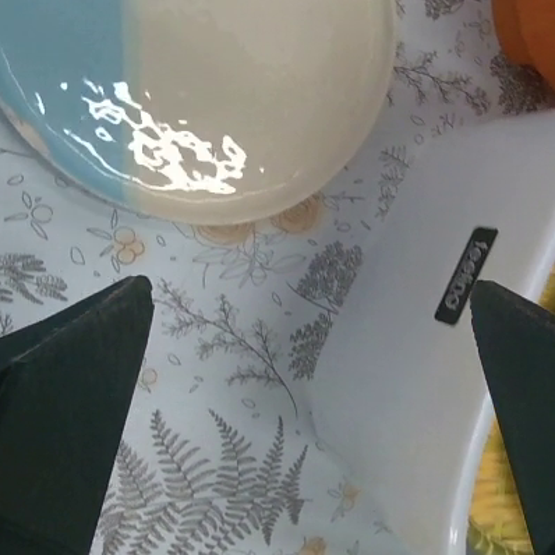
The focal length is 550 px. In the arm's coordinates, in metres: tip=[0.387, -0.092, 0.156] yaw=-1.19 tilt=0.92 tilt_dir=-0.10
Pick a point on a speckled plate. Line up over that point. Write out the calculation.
Speckled plate: at (184, 42)
Spot straight below the gripper: (167, 240)
Offset right in the image ≈ 0.007 m
Offset up in the image ≈ 0.093 m
Image right, in the arm's axes = (cos(yaw), sin(yaw)) = (cos(-1.19), sin(-1.19)) = (0.372, -0.928)
Image up, in the arm's axes = (-sin(yaw), cos(yaw)) = (0.928, 0.372)
Move = offset right * image right + offset up * image up = 0.007 * (0.372, -0.928) + 0.093 * (0.928, 0.372) = (0.089, 0.028) m
Goal = tip + move = (0.387, -0.092) + (0.089, 0.028) = (0.476, -0.064) m
Distance to move = sqrt(0.089^2 + 0.028^2) = 0.093 m
Lined up before moving (within 0.02 m)? 0.093 >= 0.02, so no
